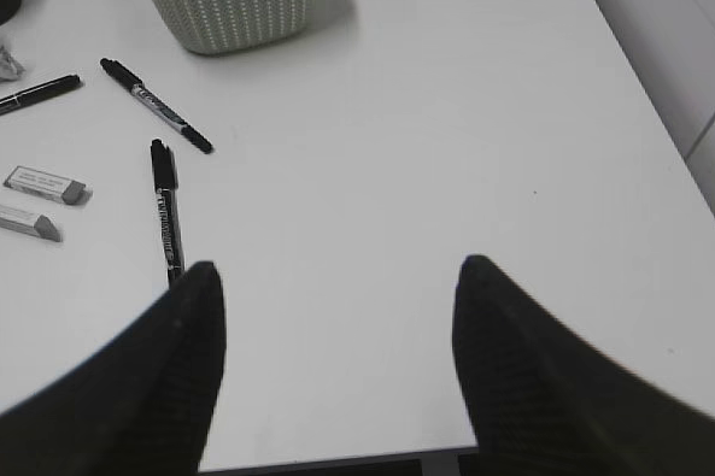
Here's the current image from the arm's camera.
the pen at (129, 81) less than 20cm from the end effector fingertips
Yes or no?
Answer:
No.
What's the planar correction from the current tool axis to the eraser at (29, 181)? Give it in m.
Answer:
left: 0.22, down: 0.10
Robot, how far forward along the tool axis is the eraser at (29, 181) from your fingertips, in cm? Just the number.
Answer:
29
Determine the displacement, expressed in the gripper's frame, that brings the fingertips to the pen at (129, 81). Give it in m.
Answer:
left: 0.17, down: 0.05, forward: 0.38
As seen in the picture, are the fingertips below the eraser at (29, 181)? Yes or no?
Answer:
Yes.
